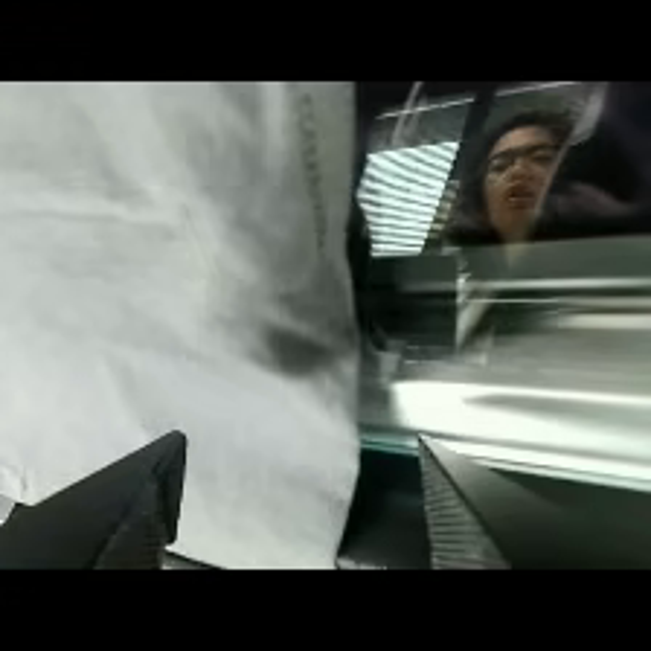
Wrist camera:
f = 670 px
camera range to the spot at pixel (50,268) (centimetres) ... 19
sensor-to-spot at pixel (414,361) distance (centimetres) ... 17
the spot at pixel (68,446) z-depth (centimetres) ... 28
the spot at pixel (585,350) camera distance (centimetres) ... 14
the spot at pixel (332,312)-the spot at pixel (135,286) closer to camera ... spot at pixel (332,312)
real distance the spot at pixel (332,312) to the spot at pixel (50,268) (centimetres) ... 9
the spot at pixel (559,294) z-depth (centimetres) ... 13
